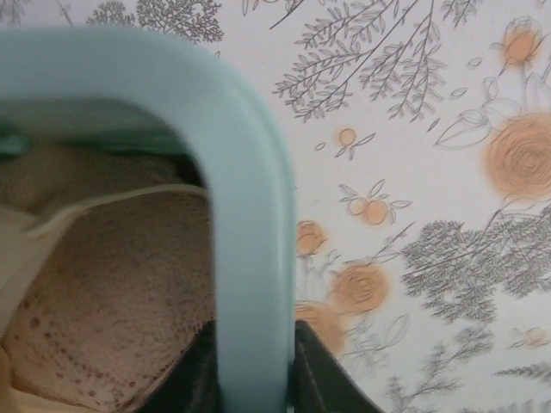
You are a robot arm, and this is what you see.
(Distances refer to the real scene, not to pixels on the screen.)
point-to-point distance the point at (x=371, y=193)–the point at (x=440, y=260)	5.0 centimetres.
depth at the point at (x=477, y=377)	20.7 centimetres.
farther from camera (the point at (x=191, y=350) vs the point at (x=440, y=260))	The point at (x=440, y=260).
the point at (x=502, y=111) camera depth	18.8 centimetres.
